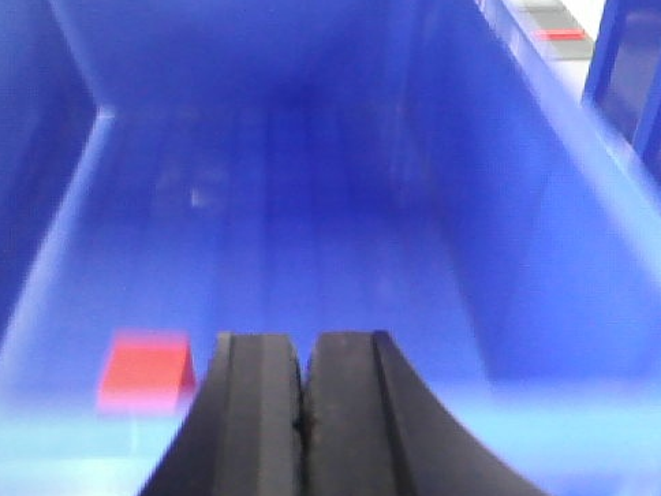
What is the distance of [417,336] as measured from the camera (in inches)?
16.26

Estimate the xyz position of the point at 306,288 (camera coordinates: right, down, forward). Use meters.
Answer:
(-0.016, 0.027, 0.442)

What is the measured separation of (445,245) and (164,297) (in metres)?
0.195

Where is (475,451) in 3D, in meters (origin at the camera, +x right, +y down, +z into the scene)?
(0.017, 0.023, 0.081)

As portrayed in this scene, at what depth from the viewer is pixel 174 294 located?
1.436 feet

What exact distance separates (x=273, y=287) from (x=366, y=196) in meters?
0.118

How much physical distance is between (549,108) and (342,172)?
0.240 m

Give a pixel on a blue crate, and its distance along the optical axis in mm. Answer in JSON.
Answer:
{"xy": [545, 163], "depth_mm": 317}

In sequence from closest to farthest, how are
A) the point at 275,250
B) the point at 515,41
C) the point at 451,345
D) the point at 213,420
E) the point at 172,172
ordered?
1. the point at 213,420
2. the point at 515,41
3. the point at 451,345
4. the point at 275,250
5. the point at 172,172

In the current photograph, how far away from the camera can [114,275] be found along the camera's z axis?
45.2 centimetres

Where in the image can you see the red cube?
[145, 370]

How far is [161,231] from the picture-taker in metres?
0.484

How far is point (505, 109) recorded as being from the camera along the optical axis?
1.199 ft

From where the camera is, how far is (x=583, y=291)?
0.943 ft

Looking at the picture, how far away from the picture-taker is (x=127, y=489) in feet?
0.669

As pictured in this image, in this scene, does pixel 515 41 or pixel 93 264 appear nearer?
pixel 515 41

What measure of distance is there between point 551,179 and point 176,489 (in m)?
0.272

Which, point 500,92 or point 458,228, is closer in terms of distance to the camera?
point 500,92

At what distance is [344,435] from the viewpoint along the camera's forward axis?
8.5 cm
